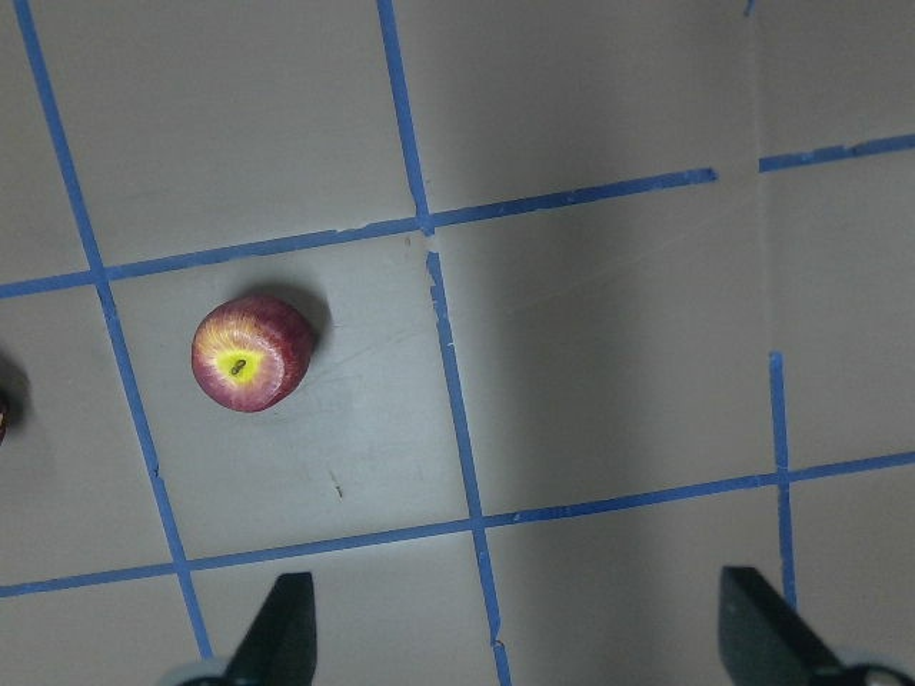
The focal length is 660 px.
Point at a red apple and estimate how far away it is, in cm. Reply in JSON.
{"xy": [252, 346], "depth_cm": 42.5}
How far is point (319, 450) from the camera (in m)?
0.51
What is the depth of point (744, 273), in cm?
47.8
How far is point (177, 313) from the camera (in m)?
0.49
